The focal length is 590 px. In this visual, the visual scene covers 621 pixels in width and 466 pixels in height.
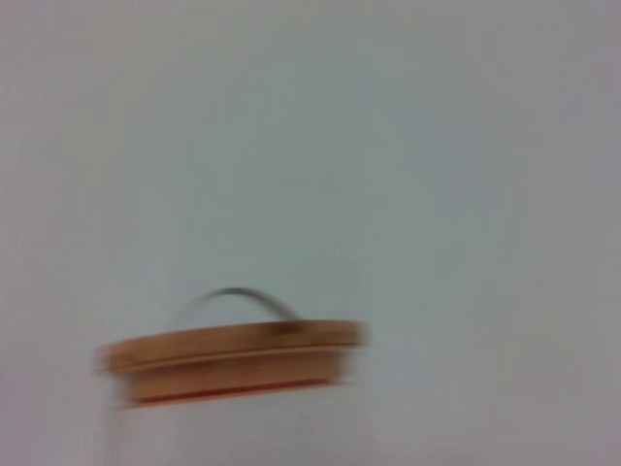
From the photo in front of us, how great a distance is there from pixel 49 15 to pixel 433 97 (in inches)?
11.71

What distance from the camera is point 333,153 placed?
418 mm

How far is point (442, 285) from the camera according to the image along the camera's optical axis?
0.39 metres

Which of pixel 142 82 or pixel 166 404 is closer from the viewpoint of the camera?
pixel 166 404

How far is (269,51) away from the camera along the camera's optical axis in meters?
0.44

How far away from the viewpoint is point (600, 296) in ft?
1.20

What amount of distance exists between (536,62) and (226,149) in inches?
8.68

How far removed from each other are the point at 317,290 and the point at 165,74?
0.20 meters

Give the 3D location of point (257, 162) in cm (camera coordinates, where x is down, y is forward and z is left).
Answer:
(-5.2, 42.7, 4.3)

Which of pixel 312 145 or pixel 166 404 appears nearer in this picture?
pixel 166 404

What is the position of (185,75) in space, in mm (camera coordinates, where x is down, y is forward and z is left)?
(-120, 445, 99)

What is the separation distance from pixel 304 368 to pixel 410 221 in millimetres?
141

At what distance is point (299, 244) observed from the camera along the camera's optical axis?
41.2 centimetres

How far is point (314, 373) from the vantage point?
31.1 centimetres

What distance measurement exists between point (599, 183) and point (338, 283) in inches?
7.01

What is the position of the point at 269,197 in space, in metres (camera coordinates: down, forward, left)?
(-0.027, 0.421, 0.034)

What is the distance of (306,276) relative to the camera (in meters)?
0.41

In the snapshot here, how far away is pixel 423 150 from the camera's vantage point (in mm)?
403

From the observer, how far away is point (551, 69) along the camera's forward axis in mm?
387

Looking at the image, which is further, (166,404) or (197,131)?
(197,131)
